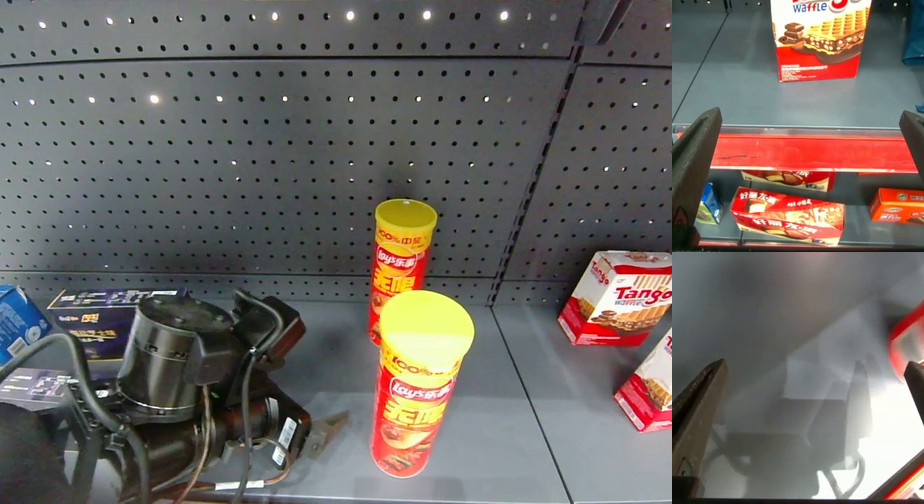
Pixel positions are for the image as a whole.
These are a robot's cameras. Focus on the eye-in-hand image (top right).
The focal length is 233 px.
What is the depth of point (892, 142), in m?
0.24
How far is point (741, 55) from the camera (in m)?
0.34
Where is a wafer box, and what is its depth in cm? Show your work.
Location: (818, 34)
Opposite edges: (774, 38), (864, 38)
Size in the image = 864 − 774 = 90 px
Real size ≈ 10.0 cm
Depth = focal length × real size ÷ size in the image = 233 × 10.0 ÷ 90 = 25.9 cm
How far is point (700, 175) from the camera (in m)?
0.09
